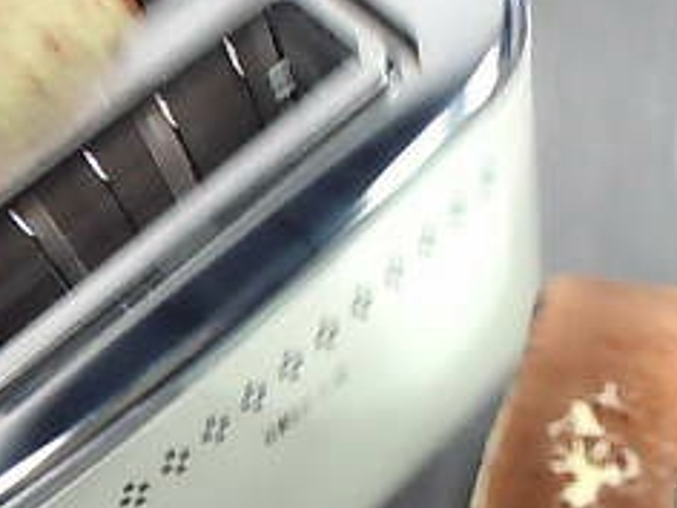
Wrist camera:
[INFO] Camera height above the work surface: 46.4 centimetres
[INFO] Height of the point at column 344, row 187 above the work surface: 18.4 centimetres
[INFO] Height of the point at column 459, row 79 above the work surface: 18.3 centimetres
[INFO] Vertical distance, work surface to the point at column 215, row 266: 18.5 centimetres
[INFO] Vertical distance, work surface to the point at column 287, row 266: 18.4 centimetres
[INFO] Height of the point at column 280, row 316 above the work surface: 18.0 centimetres
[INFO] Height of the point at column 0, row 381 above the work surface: 18.5 centimetres
